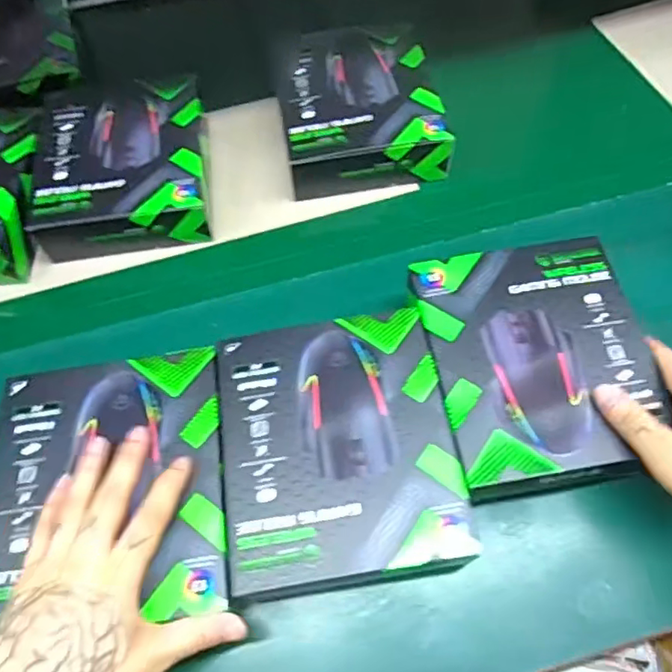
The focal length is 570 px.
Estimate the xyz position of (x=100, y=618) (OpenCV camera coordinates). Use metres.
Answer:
(-0.129, 0.154, 0.313)

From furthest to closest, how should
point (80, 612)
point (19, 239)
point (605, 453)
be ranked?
point (19, 239)
point (605, 453)
point (80, 612)

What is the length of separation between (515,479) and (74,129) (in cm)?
51.1

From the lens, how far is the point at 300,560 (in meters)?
0.363

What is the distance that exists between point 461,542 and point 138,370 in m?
0.257

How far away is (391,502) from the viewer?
37.6 centimetres

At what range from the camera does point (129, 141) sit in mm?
550

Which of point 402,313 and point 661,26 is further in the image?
point 661,26

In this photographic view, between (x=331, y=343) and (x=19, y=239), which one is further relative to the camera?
(x=19, y=239)

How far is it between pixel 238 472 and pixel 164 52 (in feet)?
2.171

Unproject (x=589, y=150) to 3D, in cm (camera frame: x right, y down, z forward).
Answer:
(26.5, -19.4, 60.0)

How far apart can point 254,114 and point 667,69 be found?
0.457 meters

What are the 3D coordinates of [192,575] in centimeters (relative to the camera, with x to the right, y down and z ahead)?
(-9.0, 15.1, 36.0)

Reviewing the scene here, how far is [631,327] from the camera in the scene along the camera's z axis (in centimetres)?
42.8

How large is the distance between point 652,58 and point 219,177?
499 millimetres

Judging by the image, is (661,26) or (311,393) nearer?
(311,393)

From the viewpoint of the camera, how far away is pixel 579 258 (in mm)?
456

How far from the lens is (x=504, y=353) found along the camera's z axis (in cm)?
42.1

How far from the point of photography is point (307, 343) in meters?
0.431

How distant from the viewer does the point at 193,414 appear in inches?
16.18

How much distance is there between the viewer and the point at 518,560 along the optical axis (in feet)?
1.326

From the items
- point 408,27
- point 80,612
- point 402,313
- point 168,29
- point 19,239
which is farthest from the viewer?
point 168,29

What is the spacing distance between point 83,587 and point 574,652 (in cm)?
31.1
